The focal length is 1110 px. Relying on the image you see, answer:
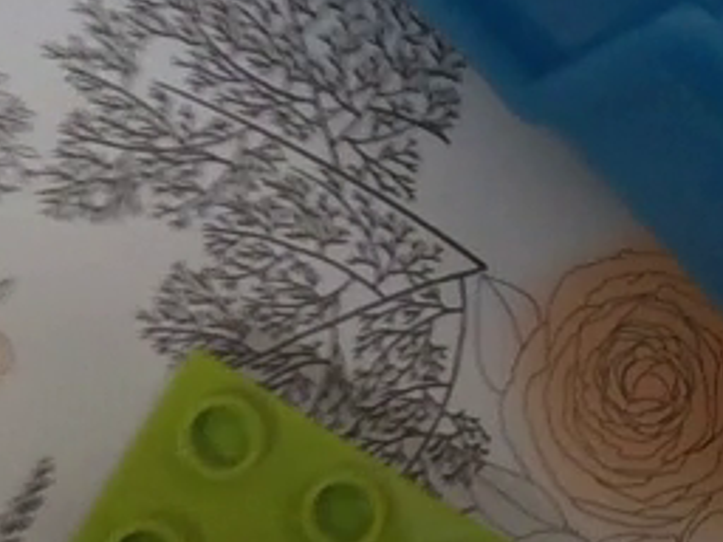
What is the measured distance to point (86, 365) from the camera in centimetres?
13.8

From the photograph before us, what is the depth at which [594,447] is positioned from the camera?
0.506 ft

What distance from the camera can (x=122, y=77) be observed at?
0.146 meters

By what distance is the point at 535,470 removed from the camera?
152 millimetres

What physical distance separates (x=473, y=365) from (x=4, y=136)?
6.9 centimetres

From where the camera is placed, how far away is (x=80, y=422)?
0.450 ft

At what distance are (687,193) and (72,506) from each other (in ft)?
0.264

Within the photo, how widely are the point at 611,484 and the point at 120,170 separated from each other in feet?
0.257

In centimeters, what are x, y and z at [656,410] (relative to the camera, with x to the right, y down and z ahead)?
(4.0, 1.9, 15.7)

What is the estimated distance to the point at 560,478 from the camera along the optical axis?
0.499ft

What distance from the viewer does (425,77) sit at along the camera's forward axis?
156 millimetres

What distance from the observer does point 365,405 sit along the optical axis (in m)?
0.147

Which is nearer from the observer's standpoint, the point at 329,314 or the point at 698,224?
the point at 698,224

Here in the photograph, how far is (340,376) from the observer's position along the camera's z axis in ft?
0.482

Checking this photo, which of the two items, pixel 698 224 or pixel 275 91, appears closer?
pixel 698 224

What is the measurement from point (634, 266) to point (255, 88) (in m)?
0.057

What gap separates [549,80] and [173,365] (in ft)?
0.186

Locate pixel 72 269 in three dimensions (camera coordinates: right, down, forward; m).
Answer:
(-0.037, 0.000, 0.140)

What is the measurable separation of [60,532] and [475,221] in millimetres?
69

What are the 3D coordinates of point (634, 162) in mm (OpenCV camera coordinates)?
(28, -11, 125)

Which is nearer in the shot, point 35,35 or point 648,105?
point 648,105
